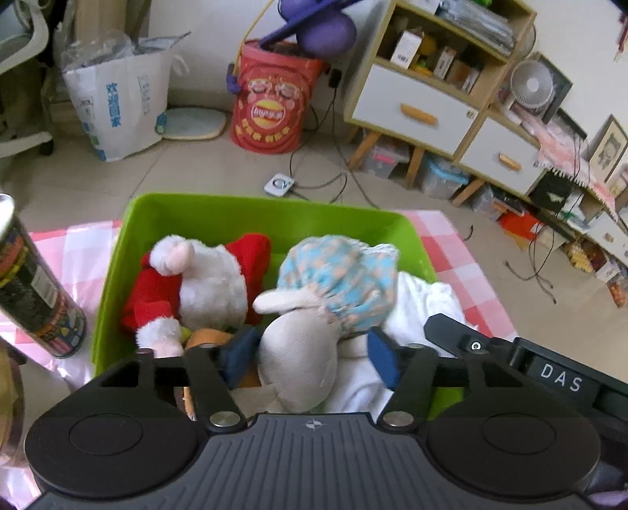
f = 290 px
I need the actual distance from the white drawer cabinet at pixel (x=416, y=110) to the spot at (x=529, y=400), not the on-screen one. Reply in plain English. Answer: The direct distance between the white drawer cabinet at pixel (x=416, y=110) and the spot at (x=529, y=400) works out to 84.5 cm.
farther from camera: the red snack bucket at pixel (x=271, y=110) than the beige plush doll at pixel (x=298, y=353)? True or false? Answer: true
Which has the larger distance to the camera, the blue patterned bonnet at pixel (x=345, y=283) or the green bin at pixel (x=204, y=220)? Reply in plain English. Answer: In terms of distance to the camera, between the blue patterned bonnet at pixel (x=345, y=283) and the green bin at pixel (x=204, y=220) the larger belongs to the green bin.
